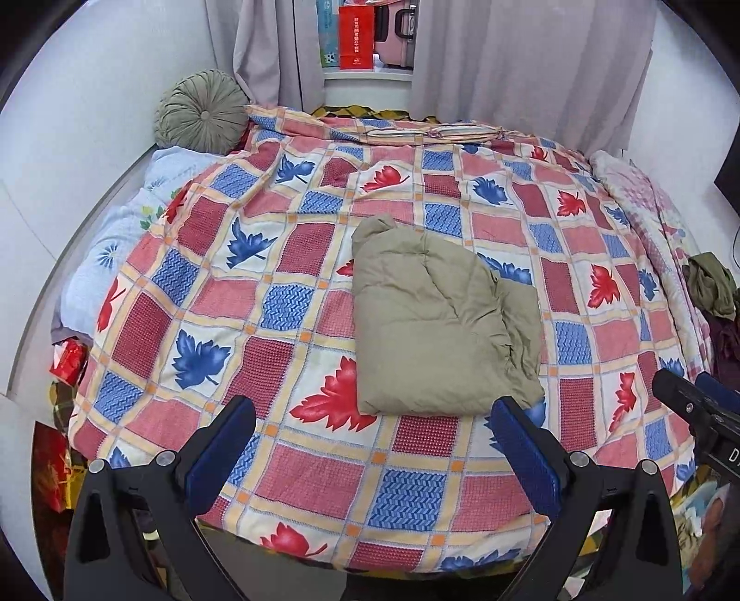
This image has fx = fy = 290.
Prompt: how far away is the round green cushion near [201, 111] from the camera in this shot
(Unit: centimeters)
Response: Somewhere near 64.5cm.

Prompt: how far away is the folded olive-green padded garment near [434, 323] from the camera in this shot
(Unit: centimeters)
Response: Close to 39.8cm.

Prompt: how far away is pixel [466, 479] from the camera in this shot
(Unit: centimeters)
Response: I'd estimate 37.2cm.

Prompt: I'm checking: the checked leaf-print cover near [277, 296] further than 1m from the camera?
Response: No.

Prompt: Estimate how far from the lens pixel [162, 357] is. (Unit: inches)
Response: Looks like 17.6in.

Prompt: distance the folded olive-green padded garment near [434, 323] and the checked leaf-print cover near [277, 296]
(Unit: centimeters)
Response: It comes to 30.7cm.

